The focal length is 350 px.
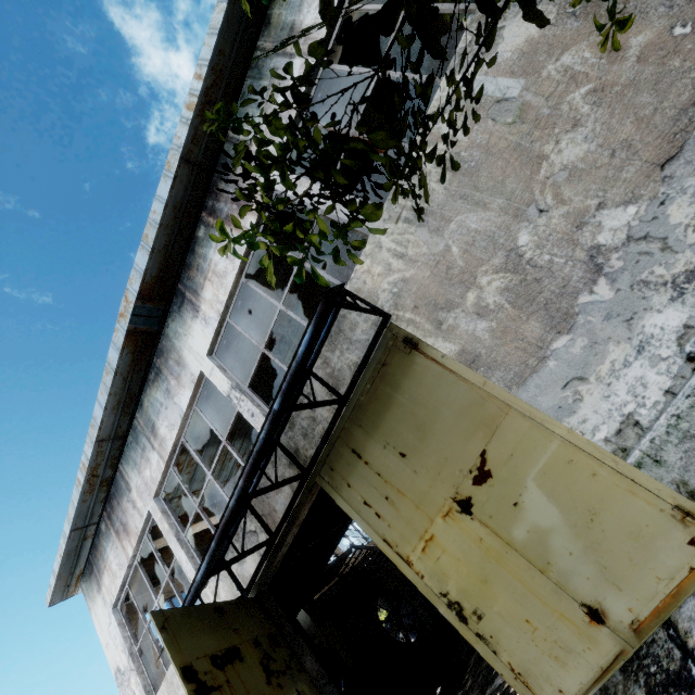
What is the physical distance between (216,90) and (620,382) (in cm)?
839

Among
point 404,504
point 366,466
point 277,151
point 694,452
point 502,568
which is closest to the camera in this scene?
point 277,151

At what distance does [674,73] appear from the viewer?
3348 mm

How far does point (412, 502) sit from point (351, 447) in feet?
3.78

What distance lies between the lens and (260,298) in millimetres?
10562

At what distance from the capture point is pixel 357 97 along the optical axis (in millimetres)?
7219

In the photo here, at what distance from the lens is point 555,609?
3.72 m

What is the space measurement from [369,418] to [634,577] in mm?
3234

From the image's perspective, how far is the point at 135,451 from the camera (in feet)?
30.2

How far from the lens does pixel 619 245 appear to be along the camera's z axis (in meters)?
3.54

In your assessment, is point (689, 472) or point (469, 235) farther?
point (469, 235)

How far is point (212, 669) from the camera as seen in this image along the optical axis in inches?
162

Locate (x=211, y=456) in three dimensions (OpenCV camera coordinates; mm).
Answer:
(-4915, 3936, 12531)

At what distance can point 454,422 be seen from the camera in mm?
4402

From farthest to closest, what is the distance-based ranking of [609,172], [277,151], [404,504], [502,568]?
[404,504]
[502,568]
[609,172]
[277,151]

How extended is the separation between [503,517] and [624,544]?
1.11 metres

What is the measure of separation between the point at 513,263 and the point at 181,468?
11.9 m

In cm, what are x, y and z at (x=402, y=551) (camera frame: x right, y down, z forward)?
(75, 278, 475)

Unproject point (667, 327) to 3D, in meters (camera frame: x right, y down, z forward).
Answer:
(3.05, -0.19, 3.31)

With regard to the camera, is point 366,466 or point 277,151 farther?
point 366,466

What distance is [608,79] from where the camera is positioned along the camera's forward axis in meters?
3.64

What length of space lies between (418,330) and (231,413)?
9.35 meters

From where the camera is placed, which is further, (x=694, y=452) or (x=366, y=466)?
(x=366, y=466)
